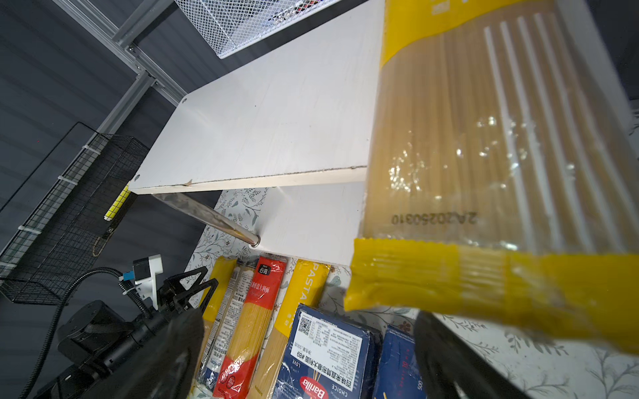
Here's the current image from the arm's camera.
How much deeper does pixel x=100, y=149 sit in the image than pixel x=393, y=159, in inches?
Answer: 19.8
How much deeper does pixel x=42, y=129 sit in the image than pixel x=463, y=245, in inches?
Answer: 18.3
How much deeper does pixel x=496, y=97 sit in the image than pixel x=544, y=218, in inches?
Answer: 0.9
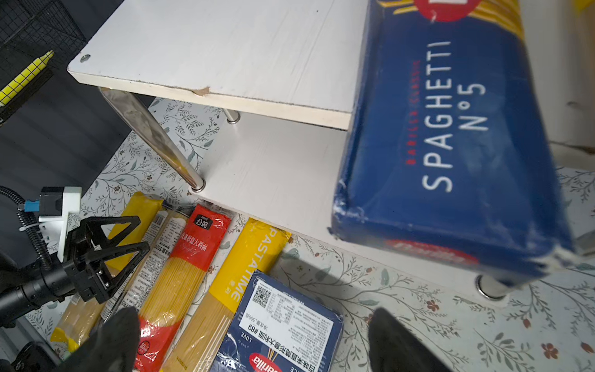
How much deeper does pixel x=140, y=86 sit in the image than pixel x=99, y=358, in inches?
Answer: 6.0
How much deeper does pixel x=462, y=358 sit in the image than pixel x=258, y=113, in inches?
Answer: 8.4
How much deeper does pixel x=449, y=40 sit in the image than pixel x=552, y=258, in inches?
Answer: 1.3
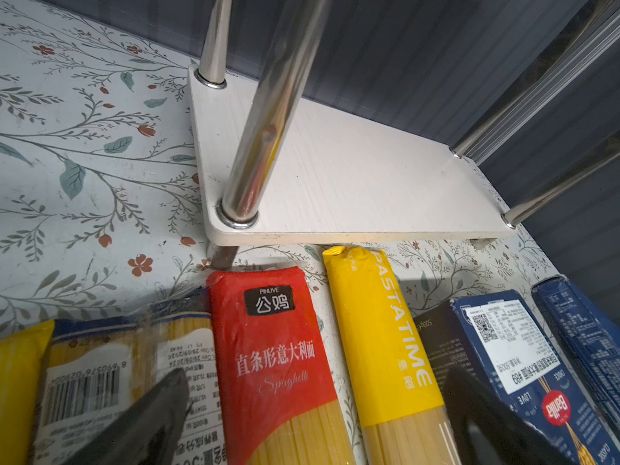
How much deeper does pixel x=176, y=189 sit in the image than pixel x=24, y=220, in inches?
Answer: 2.7
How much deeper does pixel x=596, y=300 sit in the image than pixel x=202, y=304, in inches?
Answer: 15.2
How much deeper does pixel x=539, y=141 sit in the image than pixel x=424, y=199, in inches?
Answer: 13.4
